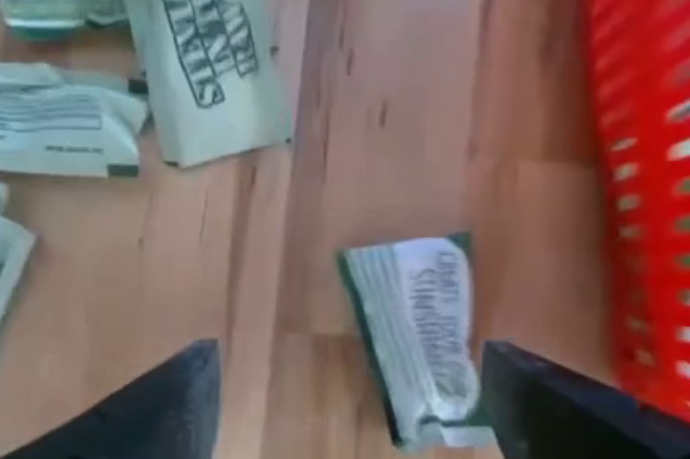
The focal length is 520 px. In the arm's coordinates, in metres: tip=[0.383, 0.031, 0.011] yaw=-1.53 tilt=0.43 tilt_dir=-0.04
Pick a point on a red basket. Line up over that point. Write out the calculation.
Red basket: pixel (671, 150)
Spot straight below the gripper: (350, 350)
Error right in the image ≈ 0.064 m
Error up in the image ≈ 0.043 m
Image right, in the arm's axes = (cos(yaw), sin(yaw)) = (cos(-1.53), sin(-1.53)) = (0.041, -0.999)
Image up, in the arm's axes = (-sin(yaw), cos(yaw)) = (0.999, 0.041)
Move = error right × image right + error up × image up = 0.064 × (0.041, -0.999) + 0.043 × (0.999, 0.041) = (0.046, -0.062) m
Target = tip + move = (0.383, 0.031) + (0.046, -0.062) = (0.429, -0.031) m
Distance to move = √(0.046² + (-0.062)²) = 0.077 m
Lined up already (within 0.02 m)? 0.077 ≥ 0.02, so no
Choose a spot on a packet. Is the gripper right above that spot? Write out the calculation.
Packet: pixel (408, 284)
Spot straight below the gripper: (350, 350)
Error right in the image ≈ 0.014 m
Error up in the image ≈ 0.016 m
Image right, in the arm's axes = (cos(yaw), sin(yaw)) = (cos(-1.53), sin(-1.53)) = (0.041, -0.999)
Image up, in the arm's axes = (-sin(yaw), cos(yaw)) = (0.999, 0.041)
Move = error right × image right + error up × image up = 0.014 × (0.041, -0.999) + 0.016 × (0.999, 0.041) = (0.017, -0.013) m
Target = tip + move = (0.383, 0.031) + (0.017, -0.013) = (0.400, 0.018) m
Distance to move = √(0.017² + (-0.013)²) = 0.021 m
Lined up (within 0.02 m)? 0.021 ≥ 0.02, so no
